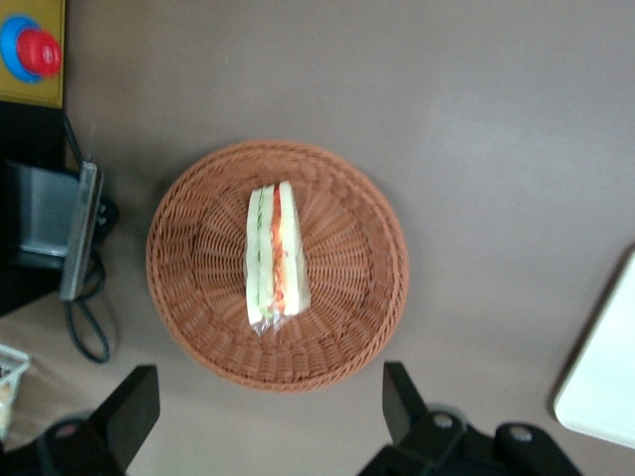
How wide does the basket at pixel (x=198, y=297) measure (centimeters)?
Answer:
about 29 cm
Which is nearer to the camera, would you say: the basket at pixel (x=198, y=297) or the sandwich at pixel (x=276, y=252)?
Answer:
the sandwich
what is distance of the tray at pixel (x=600, y=387) to the camera
Give it in centimeters.
Answer:
about 49 cm
